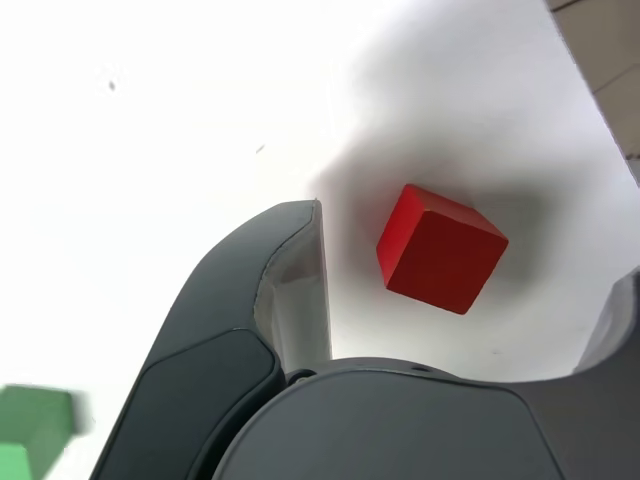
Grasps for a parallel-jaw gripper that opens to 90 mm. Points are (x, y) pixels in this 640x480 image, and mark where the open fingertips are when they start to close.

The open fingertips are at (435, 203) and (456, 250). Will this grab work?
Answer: No

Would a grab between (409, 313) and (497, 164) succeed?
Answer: Yes

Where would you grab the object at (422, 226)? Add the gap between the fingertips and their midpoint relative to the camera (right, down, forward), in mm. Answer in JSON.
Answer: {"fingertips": [[352, 286], [481, 158]], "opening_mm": 87, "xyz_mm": [46, -7, 189]}

